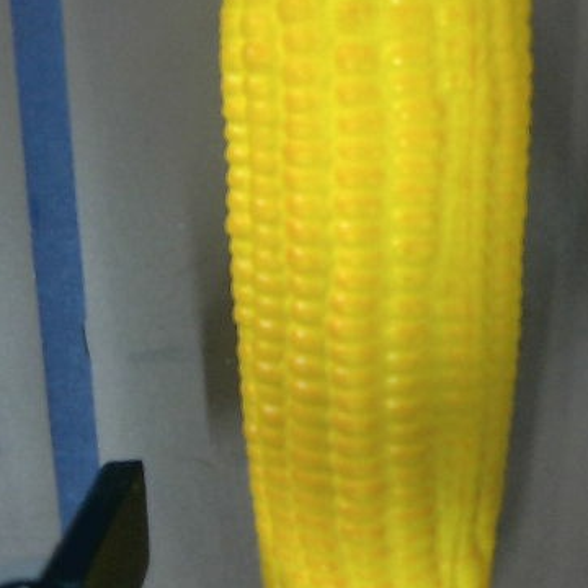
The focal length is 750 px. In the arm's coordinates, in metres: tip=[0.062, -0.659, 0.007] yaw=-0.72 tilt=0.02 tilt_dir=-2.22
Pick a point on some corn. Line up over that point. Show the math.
Corn: at (374, 12)
Going straight down, the gripper lands at: (372, 478)
Error right in the picture ≈ -0.003 m
Error up in the picture ≈ 0.091 m
Picture right, in the arm's axes = (cos(yaw), sin(yaw)) = (cos(-0.72), sin(-0.72)) = (0.752, -0.659)
Picture up, in the arm's axes = (-sin(yaw), cos(yaw)) = (0.659, 0.752)
Move = error right × picture right + error up × picture up = -0.003 × (0.752, -0.659) + 0.091 × (0.659, 0.752) = (0.058, 0.070) m
Goal = tip + move = (0.062, -0.659) + (0.058, 0.070) = (0.120, -0.589) m
Distance to move = √(0.058² + 0.070²) = 0.091 m
Lined up before the move (within 0.02 m)? 0.091 ≥ 0.02, so no
